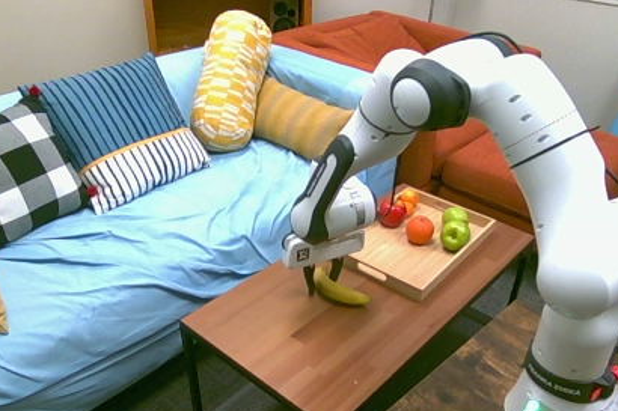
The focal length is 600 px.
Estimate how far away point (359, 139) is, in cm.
102.8
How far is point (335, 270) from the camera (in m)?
1.412
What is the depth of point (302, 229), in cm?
116.4
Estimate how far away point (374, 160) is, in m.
1.044
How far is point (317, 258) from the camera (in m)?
1.353
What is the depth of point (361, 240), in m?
1.381
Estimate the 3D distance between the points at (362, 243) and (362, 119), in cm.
42.3
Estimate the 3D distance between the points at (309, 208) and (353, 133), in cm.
17.8
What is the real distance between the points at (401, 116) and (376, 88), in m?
0.065
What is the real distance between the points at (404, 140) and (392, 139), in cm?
2.6
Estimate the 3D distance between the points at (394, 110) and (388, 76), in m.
0.056
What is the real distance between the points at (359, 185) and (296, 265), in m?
0.246
